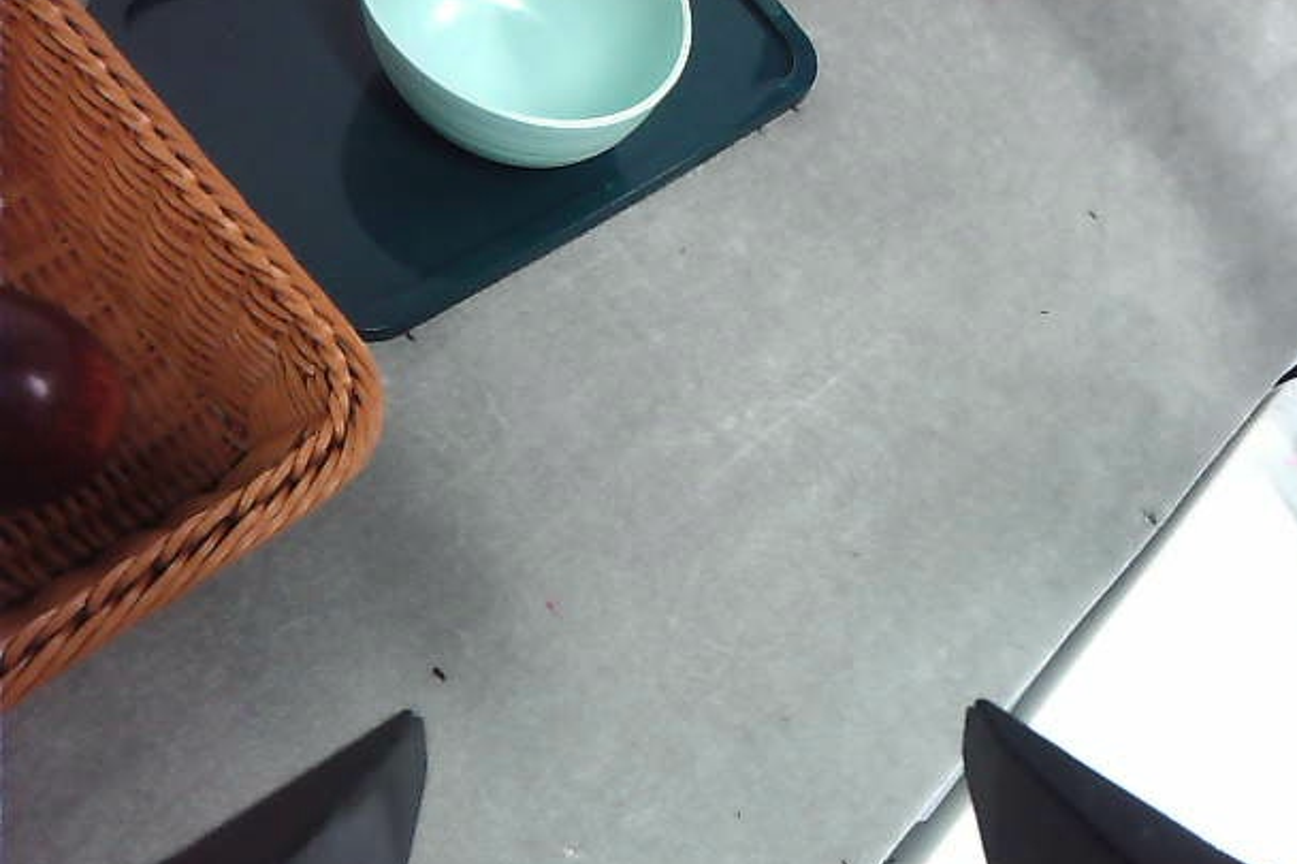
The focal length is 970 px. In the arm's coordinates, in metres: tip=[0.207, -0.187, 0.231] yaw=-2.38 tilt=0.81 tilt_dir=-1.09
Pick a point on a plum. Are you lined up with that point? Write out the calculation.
Plum: pixel (45, 397)
Going straight down, the gripper lands at: (515, 851)
Error right in the image: about -0.134 m
Error up in the image: about 0.101 m
Image right, in the arm's axes = (cos(yaw), sin(yaw)) = (cos(-2.38), sin(-2.38)) = (-0.724, -0.690)
Image up, in the arm's axes = (-sin(yaw), cos(yaw)) = (0.690, -0.724)
Move = error right * image right + error up * image up = -0.134 * (-0.724, -0.690) + 0.101 * (0.690, -0.724) = (0.167, 0.019) m
Target = tip + move = (0.207, -0.187) + (0.167, 0.019) = (0.374, -0.168) m
Distance to move = sqrt(0.167^2 + 0.019^2) = 0.168 m
Lined up (within 0.02 m)? 0.168 >= 0.02, so no
